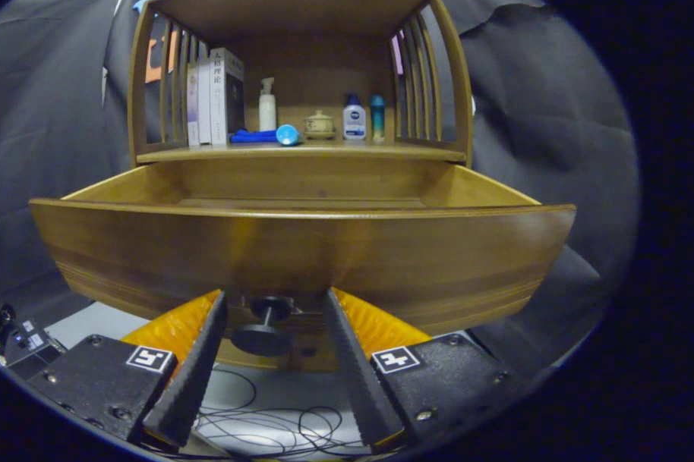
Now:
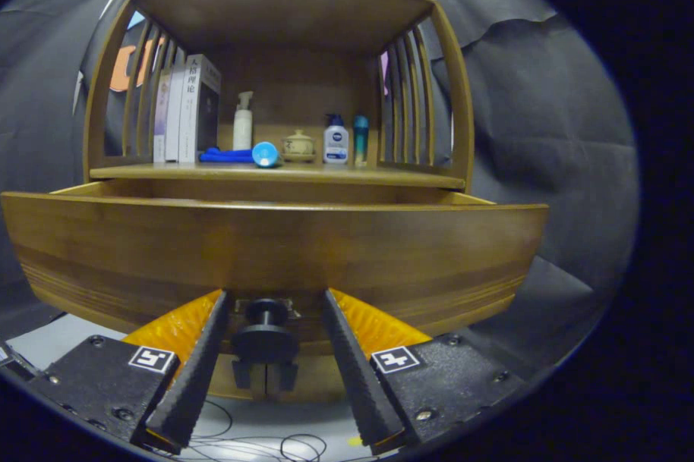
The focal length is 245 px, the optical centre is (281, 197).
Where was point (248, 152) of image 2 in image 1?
[273, 133]
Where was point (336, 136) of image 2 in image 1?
[354, 114]
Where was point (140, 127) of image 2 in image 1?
[174, 116]
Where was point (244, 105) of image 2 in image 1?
[267, 90]
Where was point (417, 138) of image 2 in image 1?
[426, 115]
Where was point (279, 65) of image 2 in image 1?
[296, 52]
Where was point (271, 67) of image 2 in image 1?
[289, 54]
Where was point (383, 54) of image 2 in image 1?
[394, 37]
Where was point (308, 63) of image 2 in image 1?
[324, 48]
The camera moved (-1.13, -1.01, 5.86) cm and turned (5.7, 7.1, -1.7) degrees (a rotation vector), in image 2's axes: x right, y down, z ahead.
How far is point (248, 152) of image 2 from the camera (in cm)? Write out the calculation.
In image 1: (273, 133)
Lens distortion: too large to triangulate
Depth ≈ 48.4 cm
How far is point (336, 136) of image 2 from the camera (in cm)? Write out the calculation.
In image 1: (354, 114)
Lens distortion: too large to triangulate
Depth ≈ 56.7 cm
